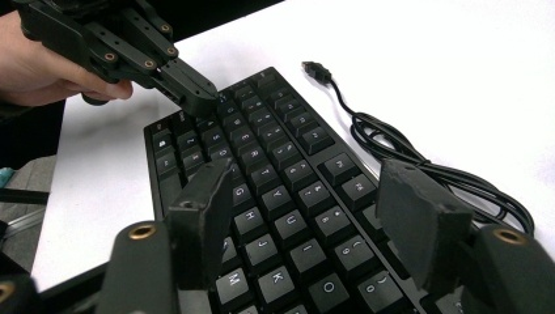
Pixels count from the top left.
closer one? pixel <372, 162> / pixel <198, 225>
pixel <198, 225>
Nearer to camera: pixel <123, 217>, or pixel <288, 212>?
pixel <288, 212>
How far into the scene is pixel <352, 207>, counting from the camera (m)?
0.15 m
Tell me how far into the scene pixel <265, 63> sits, measured from the camera. Measure in m.
0.31 m
Compute the depth of pixel <403, 130> in camera coordinates. Measure in m.
0.20 m
How far off is pixel <403, 130> from pixel <352, 207> (m)?
0.09 m
